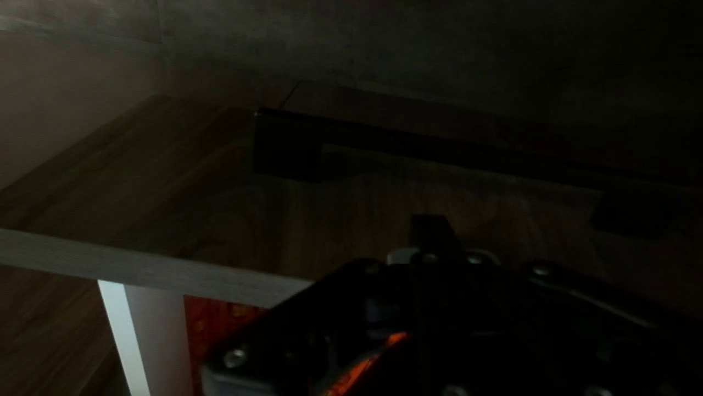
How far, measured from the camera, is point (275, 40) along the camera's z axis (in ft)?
2.990

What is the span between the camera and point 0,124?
0.535 metres

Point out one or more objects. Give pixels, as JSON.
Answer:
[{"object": "dark bar handle", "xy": [467, 154]}]

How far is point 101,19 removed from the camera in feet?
3.041

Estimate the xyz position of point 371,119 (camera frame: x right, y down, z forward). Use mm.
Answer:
(33, -146, 734)

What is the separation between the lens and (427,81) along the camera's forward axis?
921 mm

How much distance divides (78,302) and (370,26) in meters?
0.762

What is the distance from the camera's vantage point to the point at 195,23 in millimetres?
910

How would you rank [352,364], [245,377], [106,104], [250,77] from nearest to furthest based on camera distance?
1. [245,377]
2. [352,364]
3. [106,104]
4. [250,77]

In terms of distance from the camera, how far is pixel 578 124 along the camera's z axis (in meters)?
0.940

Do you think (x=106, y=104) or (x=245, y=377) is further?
(x=106, y=104)

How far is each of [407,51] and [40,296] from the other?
0.792 meters

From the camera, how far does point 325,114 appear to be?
2.350 feet

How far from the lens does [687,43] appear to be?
2.745 ft

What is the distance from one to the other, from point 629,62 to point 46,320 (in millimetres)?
1066

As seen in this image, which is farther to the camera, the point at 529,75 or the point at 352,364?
the point at 529,75

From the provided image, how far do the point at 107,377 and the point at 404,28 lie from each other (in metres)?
0.819

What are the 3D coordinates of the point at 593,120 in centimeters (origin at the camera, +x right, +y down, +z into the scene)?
(55.6, -18.2, 93.2)
